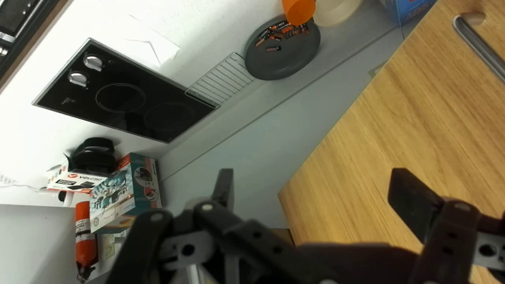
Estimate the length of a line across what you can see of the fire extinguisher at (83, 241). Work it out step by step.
Actual span ≈ 9.5 cm
Endpoints: (75, 242), (95, 241)
Span in pixels = √((95 - 75)² + (242 - 241)²) = 20 px
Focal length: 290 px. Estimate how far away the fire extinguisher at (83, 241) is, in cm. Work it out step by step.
Distance from the camera = focal length × actual span / span in pixels = 290 × 9.5 / 20 = 137.8 cm
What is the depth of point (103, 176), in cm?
118.9
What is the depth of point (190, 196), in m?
1.228
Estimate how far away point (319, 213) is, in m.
0.515
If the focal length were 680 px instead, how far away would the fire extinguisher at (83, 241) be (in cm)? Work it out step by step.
Distance from the camera = focal length × actual span / span in pixels = 680 × 9.5 / 20 = 323.0 cm
